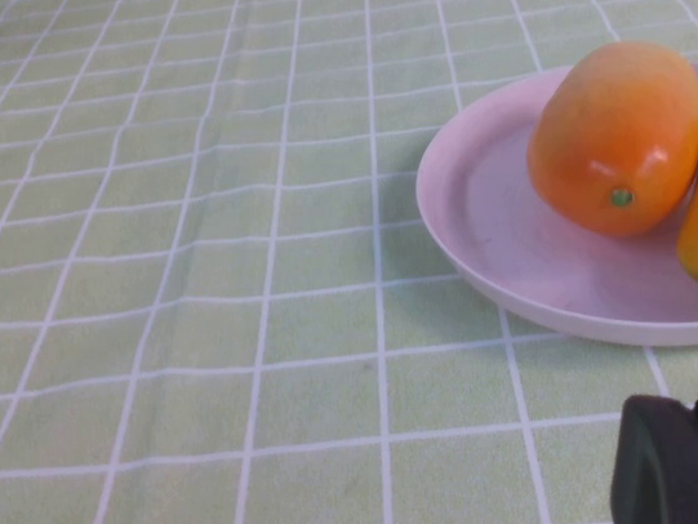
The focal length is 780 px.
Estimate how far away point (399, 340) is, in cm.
30.1
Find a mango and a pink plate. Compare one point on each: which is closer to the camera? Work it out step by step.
Mango: at (613, 150), depth ≈ 27.5 cm
Pink plate: at (582, 284), depth ≈ 30.6 cm
Depths: 27.5 < 30.6
Answer: mango
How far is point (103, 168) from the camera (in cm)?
42.6
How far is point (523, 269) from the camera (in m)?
0.32
